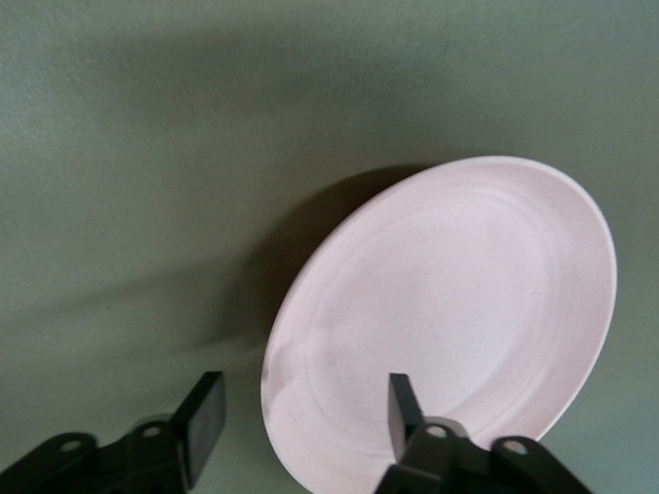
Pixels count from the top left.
### How far is it from the spot at (512, 333) over to the spot at (486, 328)? In m, please.
Approximately 0.020 meters.

### Of the spot at (486, 328) and the spot at (416, 217), which sits deeper in the scene?
It would be the spot at (486, 328).

### The spot at (586, 62) and the spot at (416, 217): distance? In m, please.
About 0.116 meters apart.

### Is the spot at (512, 333) further away from the camera than the spot at (576, 99)?
yes

